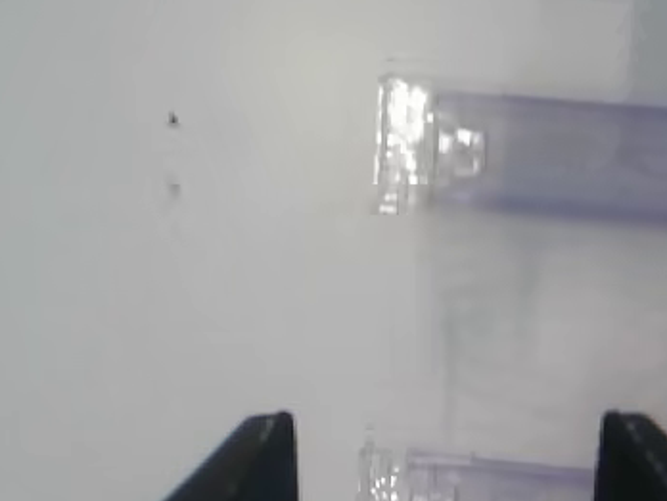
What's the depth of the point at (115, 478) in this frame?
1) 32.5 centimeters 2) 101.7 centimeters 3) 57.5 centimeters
1)

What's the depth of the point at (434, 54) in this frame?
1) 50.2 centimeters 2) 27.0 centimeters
2)

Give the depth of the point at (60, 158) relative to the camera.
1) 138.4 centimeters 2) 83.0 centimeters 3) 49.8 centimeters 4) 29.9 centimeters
4)

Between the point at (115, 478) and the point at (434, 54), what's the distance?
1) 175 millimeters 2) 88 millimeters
1)

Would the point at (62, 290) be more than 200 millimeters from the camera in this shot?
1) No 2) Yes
2)

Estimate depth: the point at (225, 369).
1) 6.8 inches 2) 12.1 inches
2)

